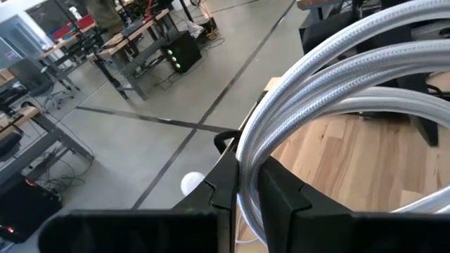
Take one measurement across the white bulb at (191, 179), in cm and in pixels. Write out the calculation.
Real size ≈ 5.2 cm
Opposite edges: (181, 190), (199, 172)
Size in pixels = √((199 − 181)² + (190 − 172)²) = 25 px
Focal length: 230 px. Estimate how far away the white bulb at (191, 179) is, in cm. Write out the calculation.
Distance from the camera = focal length × real size / size in pixels = 230 × 5.2 / 25 = 47.8 cm
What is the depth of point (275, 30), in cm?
351.6
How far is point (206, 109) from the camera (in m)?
2.65
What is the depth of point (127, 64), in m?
3.21
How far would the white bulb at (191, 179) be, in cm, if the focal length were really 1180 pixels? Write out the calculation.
Distance from the camera = focal length × real size / size in pixels = 1180 × 5.2 / 25 = 245.4 cm
